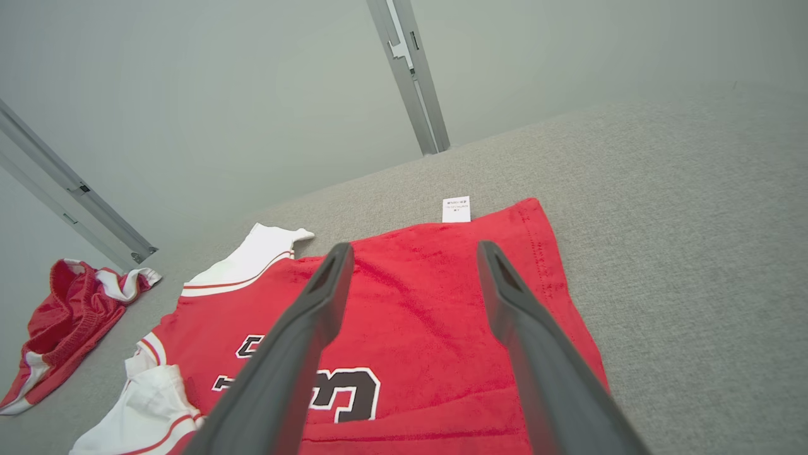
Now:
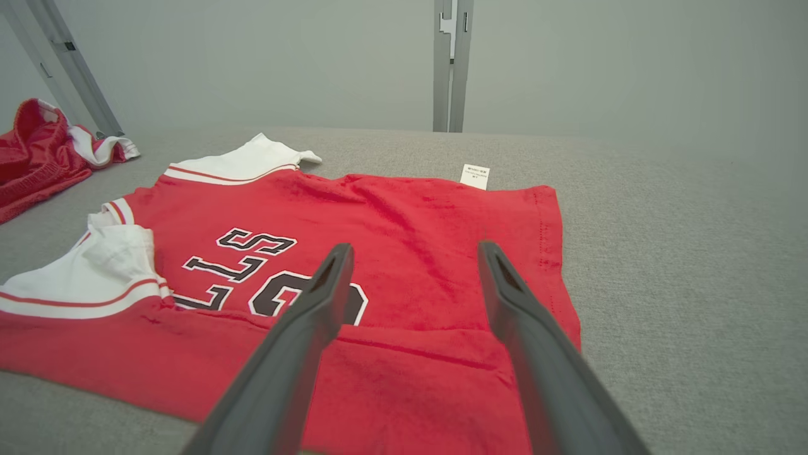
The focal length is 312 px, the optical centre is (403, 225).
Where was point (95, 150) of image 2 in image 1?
[122, 288]
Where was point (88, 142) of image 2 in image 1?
[114, 282]
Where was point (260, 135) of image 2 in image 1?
[256, 225]
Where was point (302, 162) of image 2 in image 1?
[295, 244]
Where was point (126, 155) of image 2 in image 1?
[150, 282]
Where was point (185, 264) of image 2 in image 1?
[214, 386]
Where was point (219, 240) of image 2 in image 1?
[238, 352]
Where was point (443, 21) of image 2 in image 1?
[394, 48]
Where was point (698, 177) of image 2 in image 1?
[699, 121]
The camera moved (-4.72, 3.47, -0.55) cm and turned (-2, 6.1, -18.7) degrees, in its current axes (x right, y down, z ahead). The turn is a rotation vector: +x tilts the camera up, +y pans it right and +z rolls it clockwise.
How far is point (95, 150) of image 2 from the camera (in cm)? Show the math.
Match in image 1: (122, 288)
Lens distortion: too large to triangulate
Depth by eye: about 40.3 cm
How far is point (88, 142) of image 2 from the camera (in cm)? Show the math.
Match in image 1: (114, 282)
Lens distortion: too large to triangulate
Depth by eye: about 40.3 cm
